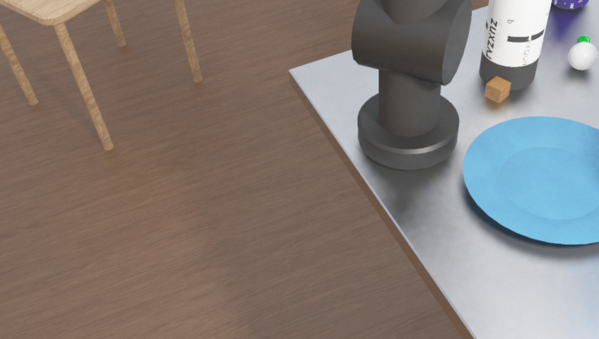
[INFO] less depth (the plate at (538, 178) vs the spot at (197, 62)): The plate at (538, 178).
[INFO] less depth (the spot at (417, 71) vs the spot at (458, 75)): The spot at (417, 71).
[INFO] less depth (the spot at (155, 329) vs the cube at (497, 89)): The cube at (497, 89).
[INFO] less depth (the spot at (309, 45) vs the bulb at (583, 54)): The bulb at (583, 54).
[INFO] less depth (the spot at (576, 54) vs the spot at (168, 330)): The spot at (576, 54).
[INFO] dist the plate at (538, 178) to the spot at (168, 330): 98 cm.
